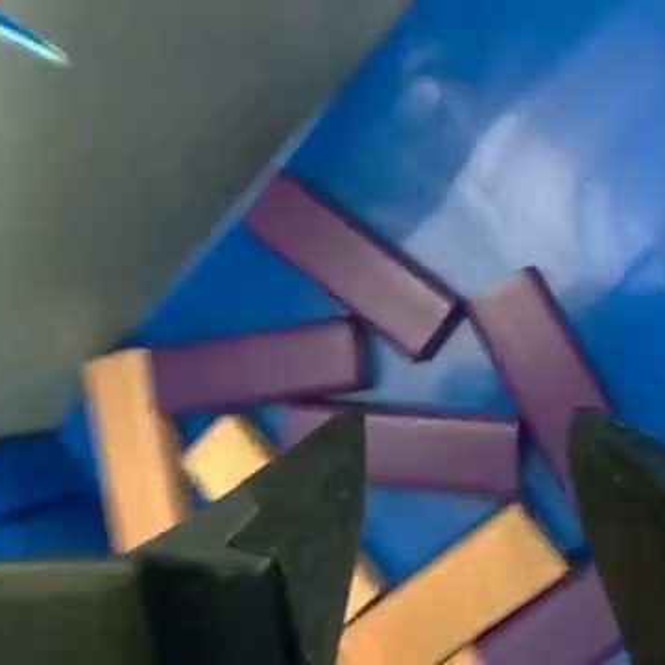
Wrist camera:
How far is the pinkish-purple block at <444, 453> from me, looking through this camera? In cm, please. approx. 18.2 cm
Sideways move to line up with the pinkish-purple block at <444, 453>, please. In cm, please. 0.3 cm left
What forward advance puts the fingertips level with the purple block at <374, 279>? In cm, please. approx. 8.4 cm
